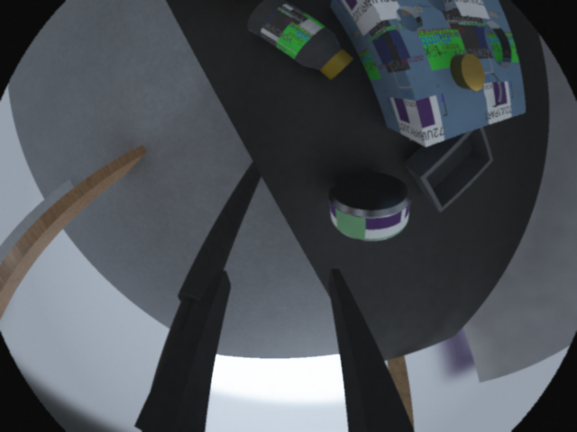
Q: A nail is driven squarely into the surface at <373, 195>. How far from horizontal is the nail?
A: Approximately 0°
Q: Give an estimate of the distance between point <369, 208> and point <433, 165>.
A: Approximately 10 cm
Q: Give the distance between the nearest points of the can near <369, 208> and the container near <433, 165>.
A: Approximately 2 cm
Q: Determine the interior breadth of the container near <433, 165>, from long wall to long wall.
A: Approximately 6 cm
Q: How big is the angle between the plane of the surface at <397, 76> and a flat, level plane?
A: Approximately 90°
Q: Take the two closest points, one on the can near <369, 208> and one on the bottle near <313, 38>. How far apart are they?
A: Approximately 11 cm
